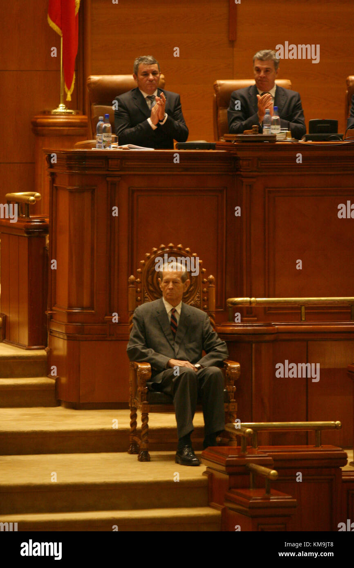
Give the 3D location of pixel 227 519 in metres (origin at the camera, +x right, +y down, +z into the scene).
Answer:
(0.24, 1.12, 9.57)

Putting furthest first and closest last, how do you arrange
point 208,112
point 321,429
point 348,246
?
point 208,112 → point 348,246 → point 321,429

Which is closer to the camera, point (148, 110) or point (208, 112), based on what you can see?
point (148, 110)

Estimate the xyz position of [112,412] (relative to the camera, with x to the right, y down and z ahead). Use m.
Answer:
(-0.37, 0.74, 11.61)

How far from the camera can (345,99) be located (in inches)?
553

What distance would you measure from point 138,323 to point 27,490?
1.50m

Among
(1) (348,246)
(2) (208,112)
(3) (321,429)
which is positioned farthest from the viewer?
(2) (208,112)

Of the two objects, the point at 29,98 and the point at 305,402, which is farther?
the point at 29,98

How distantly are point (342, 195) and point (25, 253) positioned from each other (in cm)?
216

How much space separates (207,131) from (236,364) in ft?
20.3

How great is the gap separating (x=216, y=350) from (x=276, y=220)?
1119mm

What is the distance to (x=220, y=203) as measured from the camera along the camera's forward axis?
11.8 metres

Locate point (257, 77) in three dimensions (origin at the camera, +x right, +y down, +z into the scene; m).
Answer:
(0.50, -1.28, 12.46)

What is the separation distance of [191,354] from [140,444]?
26.6 inches

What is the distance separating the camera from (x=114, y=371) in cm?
1168

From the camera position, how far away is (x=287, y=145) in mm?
11445

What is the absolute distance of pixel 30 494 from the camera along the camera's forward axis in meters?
9.63

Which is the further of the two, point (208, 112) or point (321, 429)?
point (208, 112)

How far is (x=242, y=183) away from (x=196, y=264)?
62cm

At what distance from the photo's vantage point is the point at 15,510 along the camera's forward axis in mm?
9625

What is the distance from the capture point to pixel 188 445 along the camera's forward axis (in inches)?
408

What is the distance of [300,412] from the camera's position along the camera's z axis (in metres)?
11.3

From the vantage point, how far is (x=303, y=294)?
458 inches
